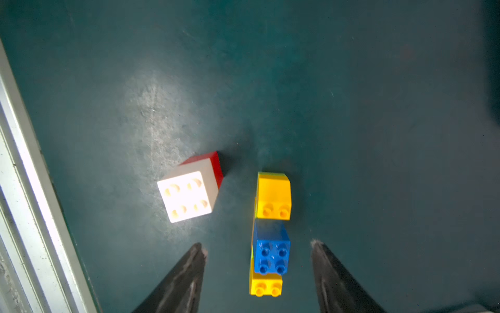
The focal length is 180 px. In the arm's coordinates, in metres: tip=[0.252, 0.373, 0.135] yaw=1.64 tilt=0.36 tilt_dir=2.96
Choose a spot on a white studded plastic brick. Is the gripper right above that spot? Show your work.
White studded plastic brick: pixel (188, 188)
Where the gripper would land: (246, 187)
Gap right in the picture: about -0.046 m
Gap up in the picture: about 0.024 m
Picture right, in the arm's axes = (cos(yaw), sin(yaw)) = (cos(1.64), sin(1.64)) = (-0.069, 0.998)
Picture up, in the arm's axes = (-sin(yaw), cos(yaw)) = (-0.998, -0.069)
Move = gap right * picture right + gap up * picture up = -0.046 * (-0.069, 0.998) + 0.024 * (-0.998, -0.069) = (-0.021, -0.048) m
Goal = tip + move = (0.252, 0.373) + (-0.021, -0.048) = (0.231, 0.325) m
Distance to move = sqrt((-0.021)^2 + (-0.048)^2) = 0.052 m
Lined up (within 0.02 m)? 0.052 >= 0.02, so no
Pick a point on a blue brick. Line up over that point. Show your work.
Blue brick: pixel (271, 240)
Where the gripper would land: (246, 187)
Gap right in the picture: about 0.020 m
Gap up in the picture: about -0.031 m
Picture right, in the arm's axes = (cos(yaw), sin(yaw)) = (cos(1.64), sin(1.64)) = (-0.069, 0.998)
Picture up, in the arm's axes = (-sin(yaw), cos(yaw)) = (-0.998, -0.069)
Move = gap right * picture right + gap up * picture up = 0.020 * (-0.069, 0.998) + (-0.031) * (-0.998, -0.069) = (0.030, 0.022) m
Goal = tip + move = (0.252, 0.373) + (0.030, 0.022) = (0.282, 0.395) m
Distance to move = sqrt(0.030^2 + 0.022^2) = 0.037 m
Lined up already (within 0.02 m)? 0.037 >= 0.02, so no
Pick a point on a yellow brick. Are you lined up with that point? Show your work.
Yellow brick: pixel (273, 183)
Where the gripper would land: (246, 187)
Gap right in the picture: about 0.025 m
Gap up in the picture: about 0.014 m
Picture right, in the arm's axes = (cos(yaw), sin(yaw)) = (cos(1.64), sin(1.64)) = (-0.069, 0.998)
Picture up, in the arm's axes = (-sin(yaw), cos(yaw)) = (-0.998, -0.069)
Move = gap right * picture right + gap up * picture up = 0.025 * (-0.069, 0.998) + 0.014 * (-0.998, -0.069) = (-0.016, 0.024) m
Goal = tip + move = (0.252, 0.373) + (-0.016, 0.024) = (0.236, 0.397) m
Distance to move = sqrt((-0.016)^2 + 0.024^2) = 0.029 m
Lined up (within 0.02 m)? 0.029 >= 0.02, so no
